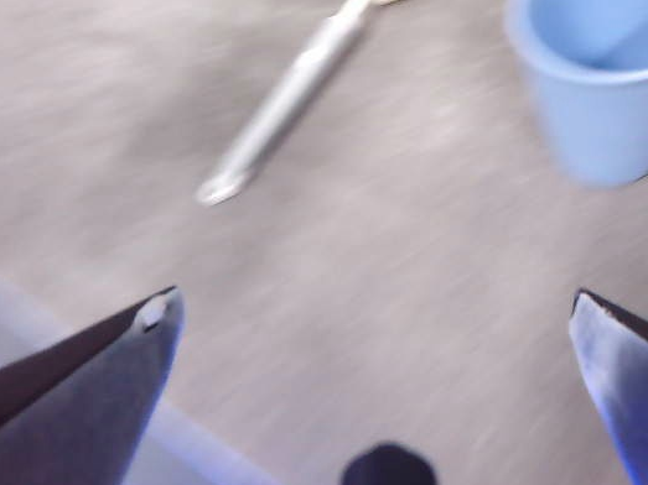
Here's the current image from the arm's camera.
If the cup at (616,21) is going to bump into the grey handle at (338,31) by moving sideways, it has to move which way in the picture, left or right? Format: JSON
Answer:
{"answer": "left"}
Does hugging the right side of the frame give less or more clearance from the cup at (616,21) than hugging the left side? Format: JSON
Answer:
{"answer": "less"}
